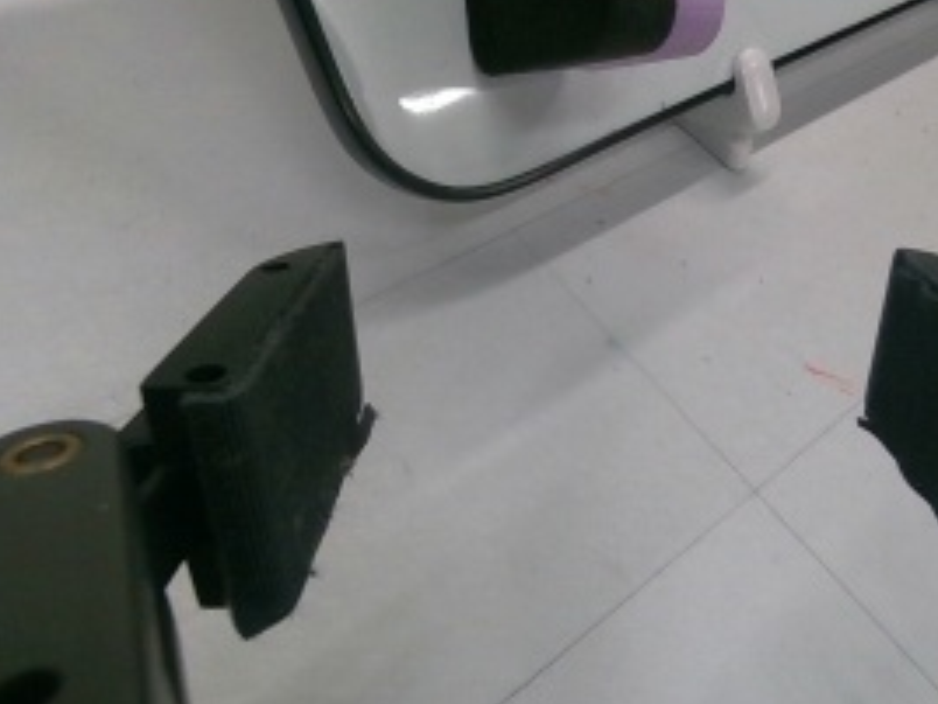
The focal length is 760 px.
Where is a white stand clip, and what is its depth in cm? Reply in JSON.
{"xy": [726, 120], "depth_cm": 22.2}
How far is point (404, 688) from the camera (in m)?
0.141
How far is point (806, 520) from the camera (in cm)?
17.5
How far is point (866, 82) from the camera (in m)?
0.274
